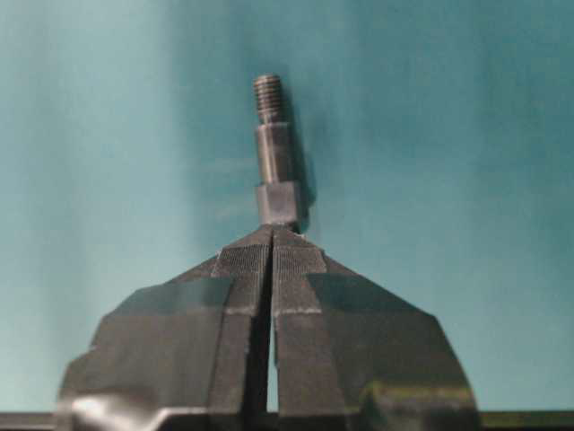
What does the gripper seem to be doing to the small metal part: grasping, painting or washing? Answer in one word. Grasping
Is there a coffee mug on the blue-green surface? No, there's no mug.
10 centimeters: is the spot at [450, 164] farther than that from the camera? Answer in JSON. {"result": true}
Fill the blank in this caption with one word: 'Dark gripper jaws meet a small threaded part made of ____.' Metal
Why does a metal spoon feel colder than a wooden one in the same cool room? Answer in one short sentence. Metal conducts heat away from your hand faster than wood does.
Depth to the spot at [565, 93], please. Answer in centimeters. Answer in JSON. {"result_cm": 22.1}
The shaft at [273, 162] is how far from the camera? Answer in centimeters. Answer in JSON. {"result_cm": 22.3}
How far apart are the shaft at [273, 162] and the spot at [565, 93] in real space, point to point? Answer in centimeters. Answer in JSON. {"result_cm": 11.4}
